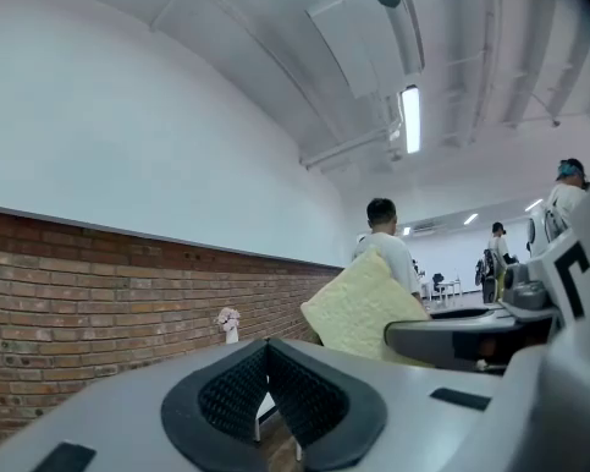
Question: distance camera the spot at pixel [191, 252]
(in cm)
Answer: 96.2 centimeters

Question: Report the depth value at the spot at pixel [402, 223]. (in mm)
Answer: 3517 millimeters

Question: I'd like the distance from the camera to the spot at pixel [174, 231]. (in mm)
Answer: 770 millimeters

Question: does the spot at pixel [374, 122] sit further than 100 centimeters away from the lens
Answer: yes

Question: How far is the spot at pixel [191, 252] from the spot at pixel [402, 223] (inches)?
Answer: 148.6 inches

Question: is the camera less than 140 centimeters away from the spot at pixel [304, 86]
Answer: no

